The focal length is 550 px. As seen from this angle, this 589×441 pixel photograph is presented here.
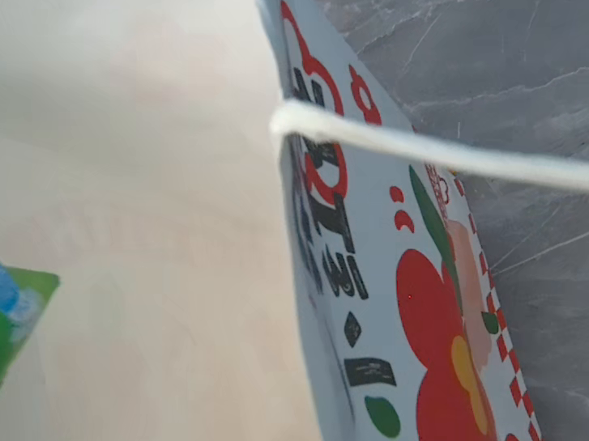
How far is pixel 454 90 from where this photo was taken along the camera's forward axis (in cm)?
41.0

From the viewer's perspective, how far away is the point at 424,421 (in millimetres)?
118

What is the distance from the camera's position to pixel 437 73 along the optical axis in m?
0.426

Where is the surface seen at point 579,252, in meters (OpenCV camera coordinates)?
(0.174, 0.018, 0.314)

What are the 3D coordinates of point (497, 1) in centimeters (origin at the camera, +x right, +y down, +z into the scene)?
(15.8, -15.8, 41.2)

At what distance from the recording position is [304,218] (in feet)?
0.311

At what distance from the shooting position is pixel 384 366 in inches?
4.43

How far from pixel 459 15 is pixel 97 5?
0.362m

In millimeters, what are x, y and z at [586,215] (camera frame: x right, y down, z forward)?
(181, -3, 318)

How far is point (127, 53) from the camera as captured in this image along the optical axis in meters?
0.141

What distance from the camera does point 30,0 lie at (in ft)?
0.443

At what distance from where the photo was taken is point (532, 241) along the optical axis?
0.335m

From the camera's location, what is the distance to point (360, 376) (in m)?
0.104
